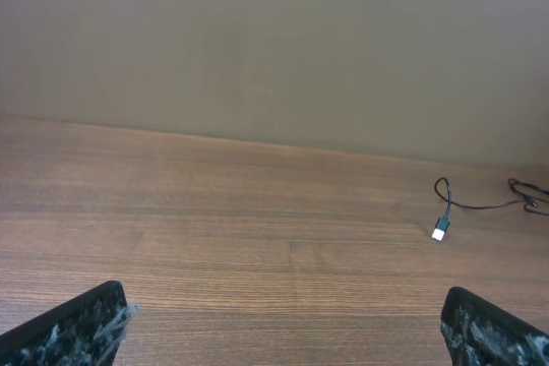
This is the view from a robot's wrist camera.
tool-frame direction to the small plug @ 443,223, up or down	down
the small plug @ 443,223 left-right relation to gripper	right
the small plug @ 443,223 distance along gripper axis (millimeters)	312
